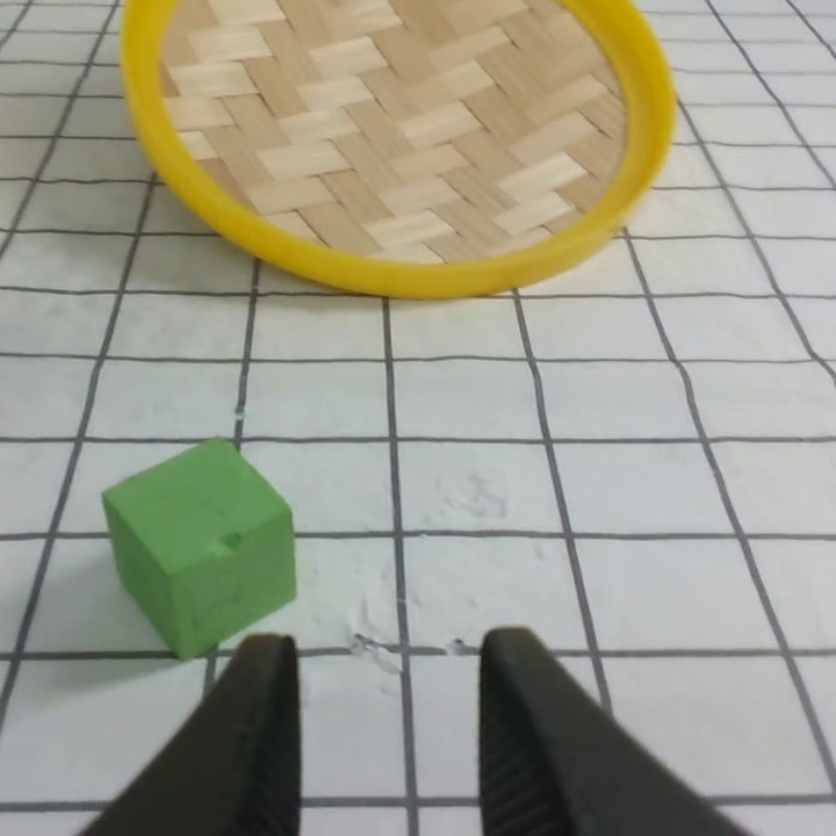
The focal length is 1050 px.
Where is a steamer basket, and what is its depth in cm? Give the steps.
Location: (412, 143)
Edges: (145, 149), (667, 149)
Size in the image = 667 - 145 = 522 px
True size ~ 20.5 cm
Distance from the camera = focal length * true size / size in the image = 1050 * 20.5 / 522 = 41.2 cm
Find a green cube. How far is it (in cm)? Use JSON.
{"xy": [196, 512], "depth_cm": 25.2}
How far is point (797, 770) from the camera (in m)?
0.24
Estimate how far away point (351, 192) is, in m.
0.41
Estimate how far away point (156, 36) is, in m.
0.42
